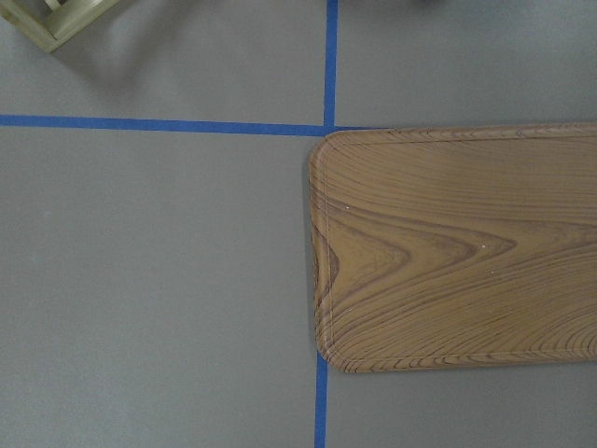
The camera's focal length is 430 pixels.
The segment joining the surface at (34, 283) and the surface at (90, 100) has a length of 17.5 centimeters.
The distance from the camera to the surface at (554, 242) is 39.6 centimeters.
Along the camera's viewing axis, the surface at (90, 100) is 39.7 centimeters out.
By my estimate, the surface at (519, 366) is 40.3 centimeters from the camera.
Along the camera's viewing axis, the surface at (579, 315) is 39.5 centimeters out.
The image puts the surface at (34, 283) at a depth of 39.5 centimeters.
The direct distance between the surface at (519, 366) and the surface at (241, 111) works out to 35.0 centimeters.
